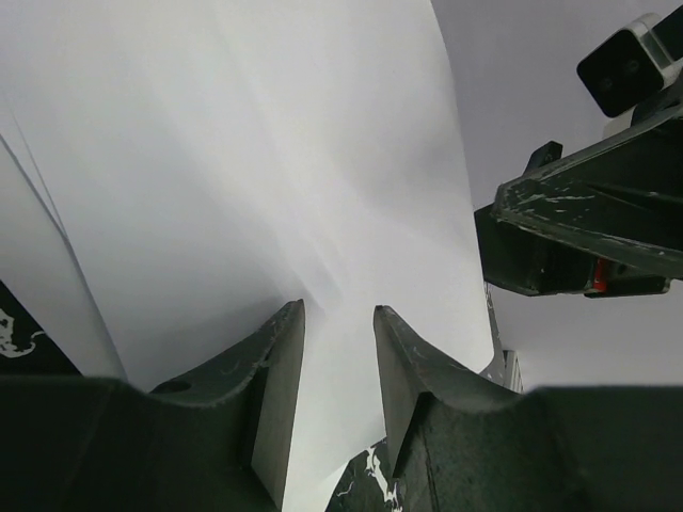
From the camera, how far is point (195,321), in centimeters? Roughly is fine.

11

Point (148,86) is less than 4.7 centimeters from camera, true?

no

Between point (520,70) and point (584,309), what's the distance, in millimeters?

295

